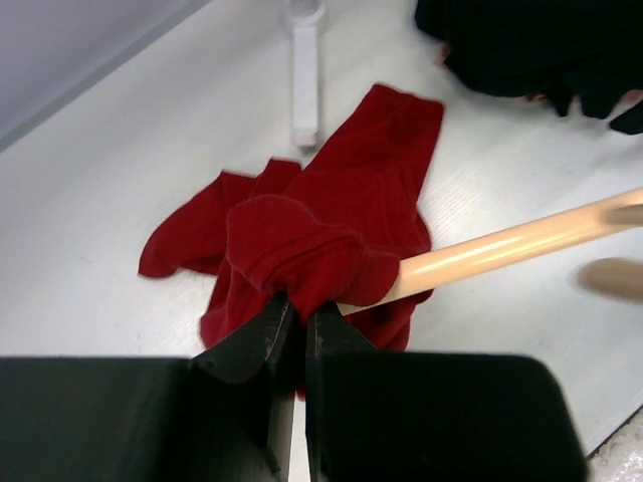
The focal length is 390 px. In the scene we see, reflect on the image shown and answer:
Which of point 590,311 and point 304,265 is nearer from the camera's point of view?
point 304,265

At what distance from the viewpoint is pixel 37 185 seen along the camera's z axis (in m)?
0.488

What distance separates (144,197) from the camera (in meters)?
0.475

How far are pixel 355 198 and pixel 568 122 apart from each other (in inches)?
10.95

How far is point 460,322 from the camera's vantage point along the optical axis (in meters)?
0.423

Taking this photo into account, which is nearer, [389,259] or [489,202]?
[389,259]

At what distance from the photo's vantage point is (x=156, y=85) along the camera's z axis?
1.661 feet

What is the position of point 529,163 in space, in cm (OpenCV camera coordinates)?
(24.8, -9.8, 45.4)

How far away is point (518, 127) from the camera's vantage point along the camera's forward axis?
463 millimetres

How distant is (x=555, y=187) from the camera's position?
44.6cm

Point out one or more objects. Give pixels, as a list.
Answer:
- t-shirt [332, 221]

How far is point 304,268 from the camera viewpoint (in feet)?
0.398

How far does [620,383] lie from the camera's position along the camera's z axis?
40.0 centimetres

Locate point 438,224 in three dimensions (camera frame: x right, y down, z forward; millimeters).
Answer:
(138, -26, 446)

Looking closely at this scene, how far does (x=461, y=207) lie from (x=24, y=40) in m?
0.539

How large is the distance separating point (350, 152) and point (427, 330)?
214 millimetres

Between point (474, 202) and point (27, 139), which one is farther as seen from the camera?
point (27, 139)

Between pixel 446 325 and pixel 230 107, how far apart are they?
0.367 metres
